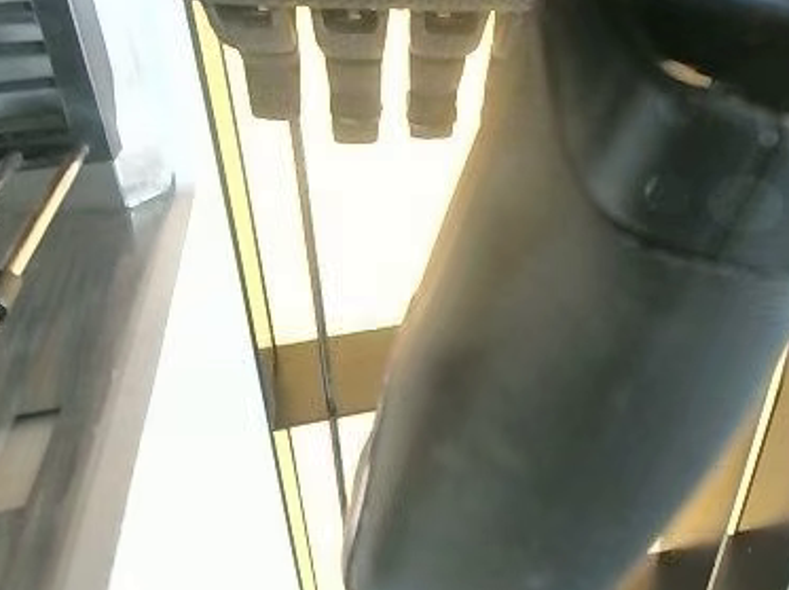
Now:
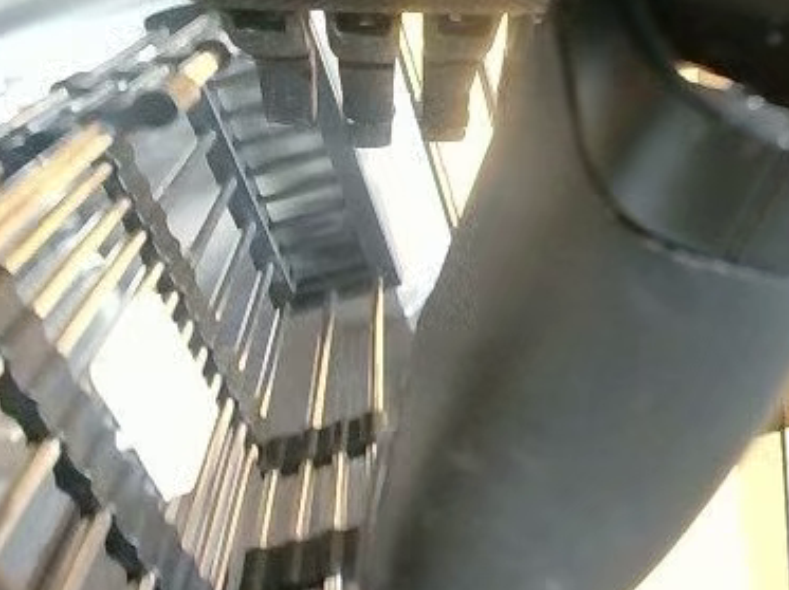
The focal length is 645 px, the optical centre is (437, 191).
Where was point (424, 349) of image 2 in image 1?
on the gripper
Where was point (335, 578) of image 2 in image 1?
out of view
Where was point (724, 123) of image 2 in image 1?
on the gripper
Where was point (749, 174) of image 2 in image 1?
on the gripper
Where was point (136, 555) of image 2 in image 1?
out of view
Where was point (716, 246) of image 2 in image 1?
on the gripper
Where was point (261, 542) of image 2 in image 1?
out of view
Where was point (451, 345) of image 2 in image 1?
on the gripper
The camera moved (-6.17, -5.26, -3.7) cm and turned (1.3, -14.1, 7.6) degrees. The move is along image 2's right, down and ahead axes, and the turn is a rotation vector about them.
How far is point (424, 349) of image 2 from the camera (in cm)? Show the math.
Match in image 1: it moves with the camera, so can't triangulate
Depth by eye ≈ 6.9 cm
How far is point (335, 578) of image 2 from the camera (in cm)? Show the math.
Match in image 1: out of view, so can't triangulate
Depth by eye ≈ 24.2 cm
